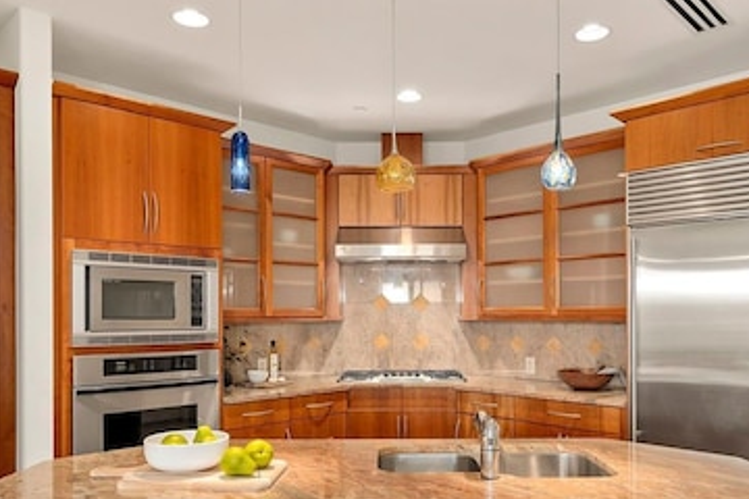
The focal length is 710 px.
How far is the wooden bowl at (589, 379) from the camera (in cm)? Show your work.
Edges: (557, 373), (613, 378)
Physical size ≈ 32.6 cm
Size in pixels = √((613 - 557)² + (378 - 373)²) = 56 px
Depth = focal length × physical size / size in pixels = 710 × 32.6 / 56 = 413.3 cm
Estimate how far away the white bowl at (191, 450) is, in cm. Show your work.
Edges: (143, 455), (229, 444)
Physical size ≈ 22.9 cm
Size in pixels = √((229 - 143)² + (455 - 444)²) = 87 px
Depth = focal length × physical size / size in pixels = 710 × 22.9 / 87 = 186.9 cm
